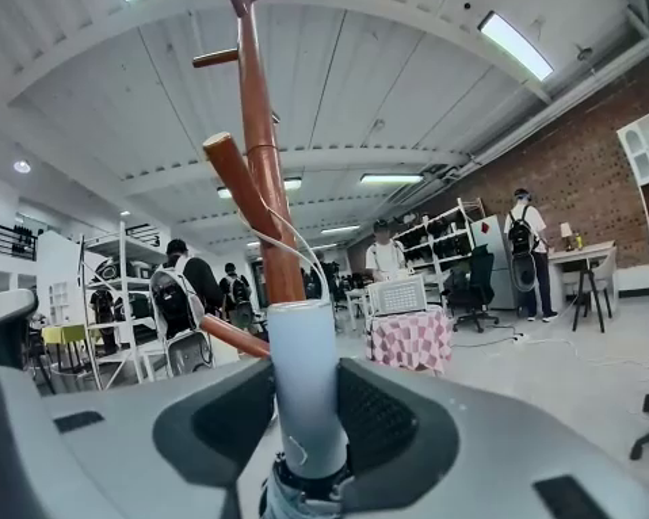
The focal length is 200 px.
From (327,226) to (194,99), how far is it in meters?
4.705

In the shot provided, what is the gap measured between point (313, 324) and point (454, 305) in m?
3.727

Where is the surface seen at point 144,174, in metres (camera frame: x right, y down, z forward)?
(-2.485, -1.207, 2.111)

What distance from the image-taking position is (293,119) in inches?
82.18

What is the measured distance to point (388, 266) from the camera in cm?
254.2

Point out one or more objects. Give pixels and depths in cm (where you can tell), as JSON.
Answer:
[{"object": "handle", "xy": [309, 380], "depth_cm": 9.6}, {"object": "strap", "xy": [291, 244], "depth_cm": 17.8}, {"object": "bunched canopy", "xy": [300, 515]}, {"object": "peg", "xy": [228, 163], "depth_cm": 10.2}]

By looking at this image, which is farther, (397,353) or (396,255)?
(396,255)

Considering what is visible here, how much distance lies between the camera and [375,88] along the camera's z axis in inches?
72.10

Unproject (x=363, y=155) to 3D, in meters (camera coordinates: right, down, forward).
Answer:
(0.635, -1.627, 2.998)

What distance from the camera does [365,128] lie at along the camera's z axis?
2484 millimetres

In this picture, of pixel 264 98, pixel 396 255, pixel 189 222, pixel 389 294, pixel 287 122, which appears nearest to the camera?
pixel 264 98

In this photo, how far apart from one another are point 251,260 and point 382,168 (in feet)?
13.490

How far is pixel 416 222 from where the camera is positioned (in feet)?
15.761

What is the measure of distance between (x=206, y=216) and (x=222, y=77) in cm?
325.7

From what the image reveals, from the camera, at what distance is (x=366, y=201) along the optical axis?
5170 mm

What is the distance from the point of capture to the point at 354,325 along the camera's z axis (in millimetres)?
4161

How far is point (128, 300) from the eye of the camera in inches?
57.38

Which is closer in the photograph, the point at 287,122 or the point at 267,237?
the point at 267,237
